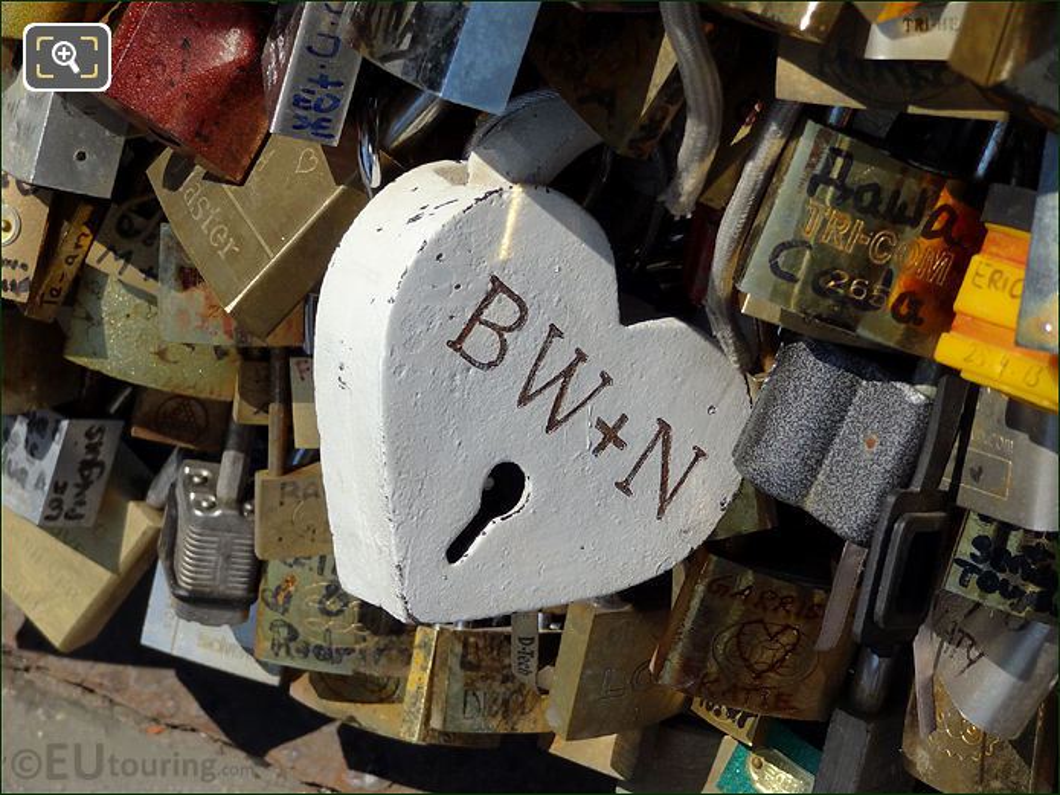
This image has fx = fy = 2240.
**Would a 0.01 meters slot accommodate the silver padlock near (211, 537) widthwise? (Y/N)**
N.

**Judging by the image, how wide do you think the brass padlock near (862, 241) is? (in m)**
Around 0.047 meters across.

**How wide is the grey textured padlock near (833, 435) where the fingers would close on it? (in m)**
Close to 0.046 meters.

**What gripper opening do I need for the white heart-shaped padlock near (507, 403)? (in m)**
Maybe 0.108 meters.

